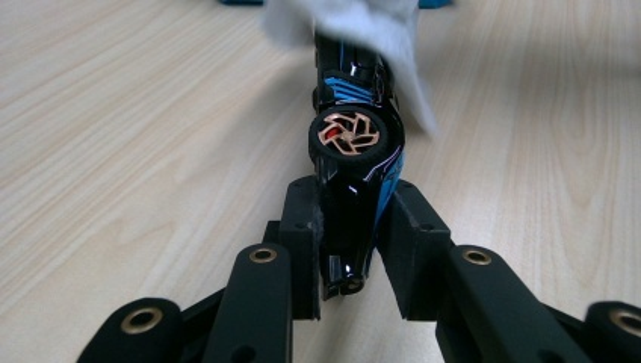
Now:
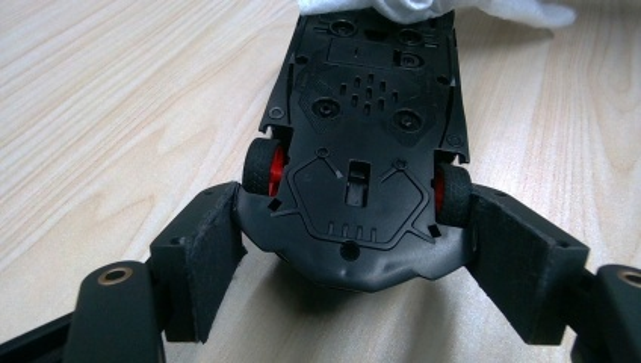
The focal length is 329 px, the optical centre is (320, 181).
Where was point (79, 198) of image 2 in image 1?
[101, 224]
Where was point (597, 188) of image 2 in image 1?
[562, 219]
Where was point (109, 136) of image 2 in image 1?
[128, 166]
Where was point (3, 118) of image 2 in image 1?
[23, 146]
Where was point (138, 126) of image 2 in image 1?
[155, 156]
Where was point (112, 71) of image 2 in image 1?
[128, 104]
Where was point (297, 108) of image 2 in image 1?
moved
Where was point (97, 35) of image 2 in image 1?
[112, 70]
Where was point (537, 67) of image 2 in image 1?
[509, 113]
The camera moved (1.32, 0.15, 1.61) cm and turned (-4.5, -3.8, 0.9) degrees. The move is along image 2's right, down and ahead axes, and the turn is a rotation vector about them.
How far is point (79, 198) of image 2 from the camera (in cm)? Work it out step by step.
Same point in image 1: (101, 224)
Lens distortion: small
Without the rotation = (101, 224) rotated by (4.5, 3.8, -0.9) degrees = (133, 200)
Shift in x = 133 - 79 = 54 px
Pixels from centre = 133 - 320 = -187 px
Depth = (focal length × move right - pixels from centre × move ahead) / shift = (329 × 1.32 - (-187) × 1.61) / 54 = (434.28 - (-301.07)) / 54 = 735.35 / 54 = 13.6 cm
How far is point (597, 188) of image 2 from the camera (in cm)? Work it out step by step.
Same point in image 1: (562, 219)
Lens distortion: small
Without the rotation = (562, 219) rotated by (4.5, 3.8, -0.9) degrees = (596, 190)
Shift in y = 190 - 188 = 2 px, too small to triangulate
Depth ≈ 12.7 cm
